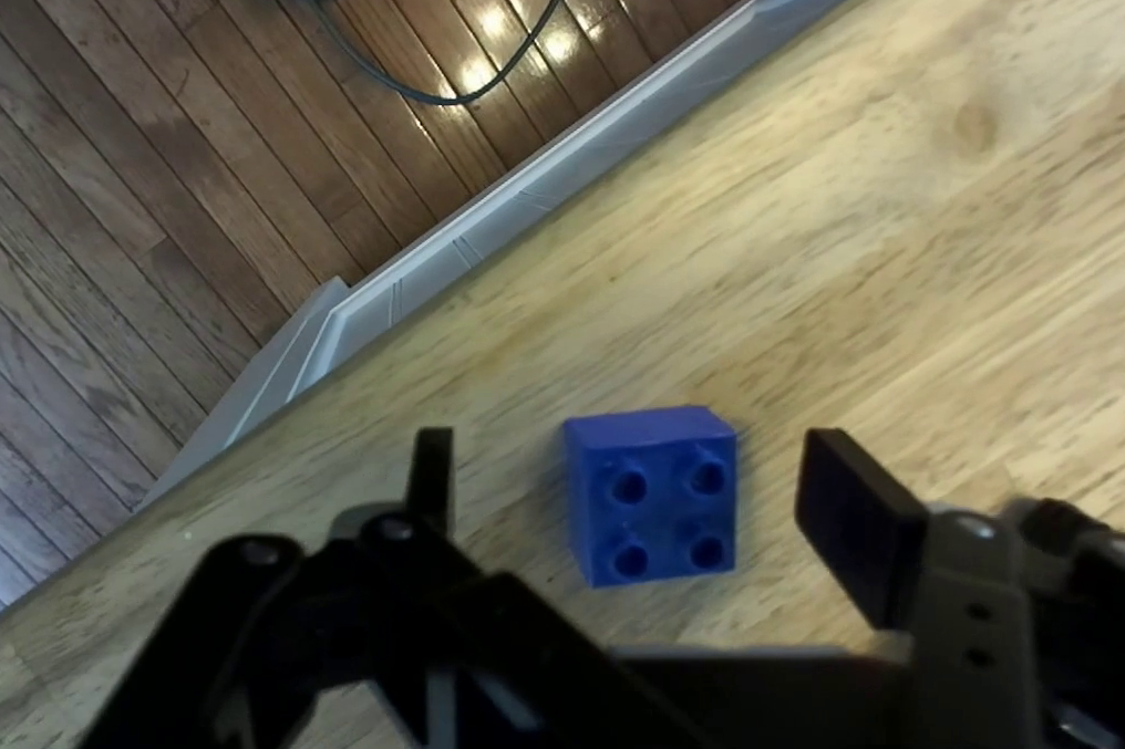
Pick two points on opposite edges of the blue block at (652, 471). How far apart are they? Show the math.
Physical size: about 3.5 cm
Edge pixels: (647, 410), (662, 580)
Size in pixels = sqrt((662 - 647)^2 + (580 - 410)^2) = 171 px
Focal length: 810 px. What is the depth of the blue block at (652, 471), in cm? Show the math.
Depth = focal length * physical size / size in pixels = 810 * 3.5 / 171 = 16.6 cm
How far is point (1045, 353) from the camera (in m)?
0.188
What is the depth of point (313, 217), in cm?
103.9
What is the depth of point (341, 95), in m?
1.005
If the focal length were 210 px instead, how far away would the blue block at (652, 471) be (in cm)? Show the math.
Depth = focal length * physical size / size in pixels = 210 * 3.5 / 171 = 4.3 cm
